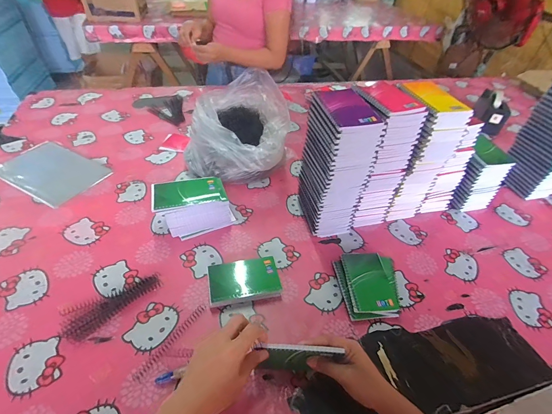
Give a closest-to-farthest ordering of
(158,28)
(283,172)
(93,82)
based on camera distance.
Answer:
(283,172), (158,28), (93,82)

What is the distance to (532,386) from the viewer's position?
0.486m

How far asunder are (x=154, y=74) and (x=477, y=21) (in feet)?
7.531

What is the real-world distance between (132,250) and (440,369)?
2.055 ft

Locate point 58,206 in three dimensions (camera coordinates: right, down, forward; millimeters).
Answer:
(-509, 0, 710)

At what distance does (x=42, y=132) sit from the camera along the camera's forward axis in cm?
93.1

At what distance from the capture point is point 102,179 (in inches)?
31.48

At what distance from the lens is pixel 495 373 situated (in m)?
0.501

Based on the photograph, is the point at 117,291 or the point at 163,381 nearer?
the point at 163,381

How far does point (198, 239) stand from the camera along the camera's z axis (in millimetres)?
665

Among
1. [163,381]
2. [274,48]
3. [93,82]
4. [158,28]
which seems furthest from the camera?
[93,82]

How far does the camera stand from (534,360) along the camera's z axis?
0.520 metres

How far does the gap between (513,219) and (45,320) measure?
1.098m

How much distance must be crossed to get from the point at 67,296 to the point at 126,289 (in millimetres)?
101

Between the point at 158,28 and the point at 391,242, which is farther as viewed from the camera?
the point at 158,28

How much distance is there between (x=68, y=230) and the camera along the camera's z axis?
661 millimetres

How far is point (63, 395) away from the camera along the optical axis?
43.5 centimetres

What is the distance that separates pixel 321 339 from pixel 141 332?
0.305 m

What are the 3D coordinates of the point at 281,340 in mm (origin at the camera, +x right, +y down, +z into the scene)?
(9, 232, 509)

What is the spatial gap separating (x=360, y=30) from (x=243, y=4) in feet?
4.525

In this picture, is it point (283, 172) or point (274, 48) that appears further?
point (274, 48)

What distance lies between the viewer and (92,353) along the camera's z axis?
0.478 m

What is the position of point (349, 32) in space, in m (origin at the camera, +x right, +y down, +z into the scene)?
(0.544, -1.283, 2.240)
